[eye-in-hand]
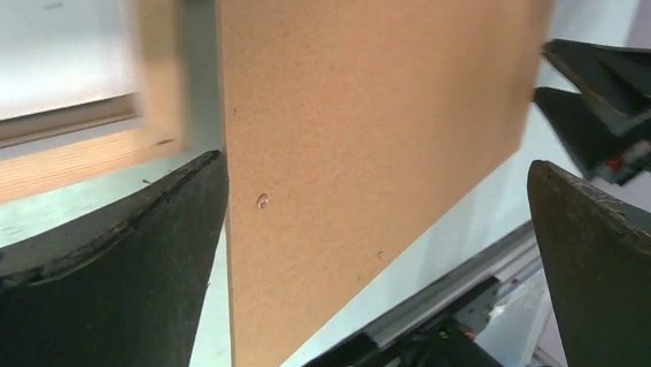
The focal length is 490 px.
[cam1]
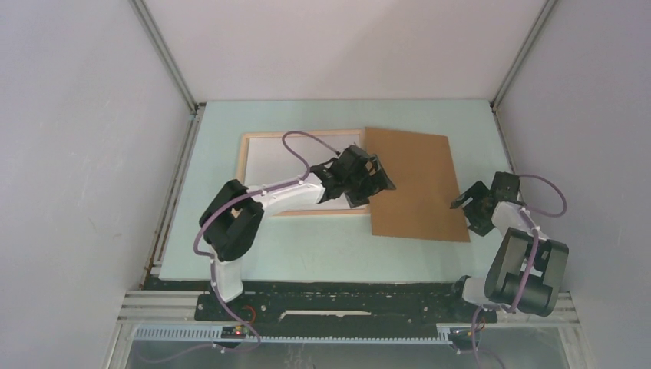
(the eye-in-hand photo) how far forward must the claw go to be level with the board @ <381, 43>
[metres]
about 0.100 m
